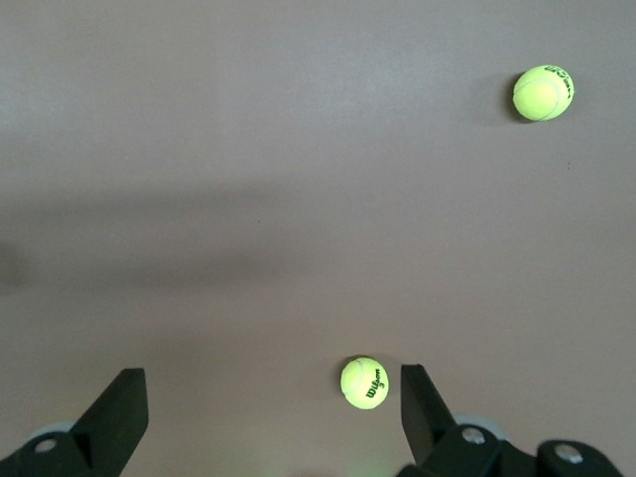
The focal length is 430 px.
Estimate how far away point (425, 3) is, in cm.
54.0
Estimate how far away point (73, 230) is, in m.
0.60
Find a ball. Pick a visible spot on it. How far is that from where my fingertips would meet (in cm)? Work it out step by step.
Where the fingertips would meet: pixel (274, 372), depth ≈ 16.4 cm
Ball: pixel (364, 382), depth ≈ 59.3 cm
Ahead = object depth - fingertip depth = 59.3 - 16.4 = 42.9 cm
Right of the fingertips ≈ 9.6 cm
Down from the fingertips ≈ 17.1 cm
Total distance = sqrt(ahead^2 + right^2 + down^2) = sqrt(42.9^2 + 9.6^2 + 17.1^2) = 47.2 cm
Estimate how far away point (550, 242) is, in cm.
60.8
